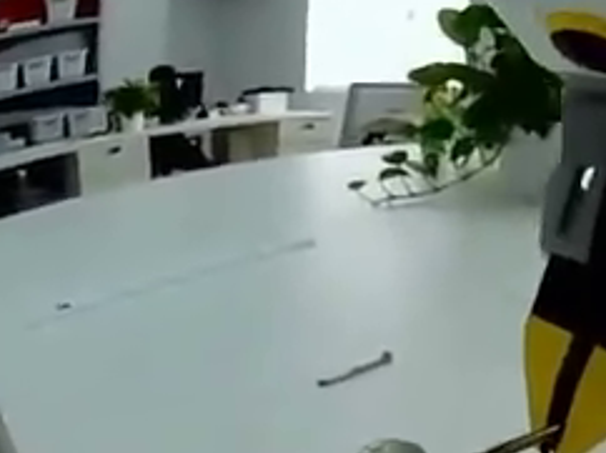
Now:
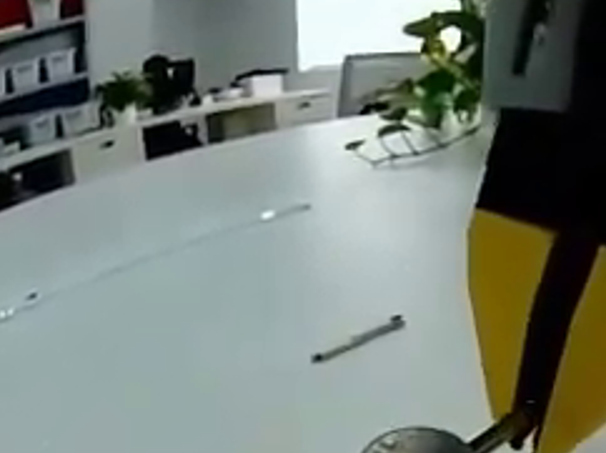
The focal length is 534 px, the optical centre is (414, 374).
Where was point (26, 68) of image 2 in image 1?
[38, 65]
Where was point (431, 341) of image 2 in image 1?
[415, 375]
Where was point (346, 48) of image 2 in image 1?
[353, 75]
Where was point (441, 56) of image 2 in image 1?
[443, 105]
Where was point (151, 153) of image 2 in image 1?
[158, 166]
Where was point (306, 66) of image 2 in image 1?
[312, 86]
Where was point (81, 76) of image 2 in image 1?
[91, 77]
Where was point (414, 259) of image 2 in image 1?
[405, 301]
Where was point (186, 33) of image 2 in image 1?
[197, 44]
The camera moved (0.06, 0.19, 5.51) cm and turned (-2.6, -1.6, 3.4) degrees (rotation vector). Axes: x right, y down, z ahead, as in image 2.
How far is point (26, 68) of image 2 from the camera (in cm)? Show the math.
In image 1: (38, 65)
Lens distortion: too large to triangulate
Depth ~ 316.3 cm
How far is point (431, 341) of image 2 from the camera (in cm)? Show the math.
In image 1: (415, 375)
Lens distortion: small
With the camera's turn undone = (415, 375) rotated by (2.6, 1.6, -3.4) degrees = (429, 350)
Disparity in y = 350 - 341 = 9 px, too small to triangulate
Depth ~ 25.0 cm
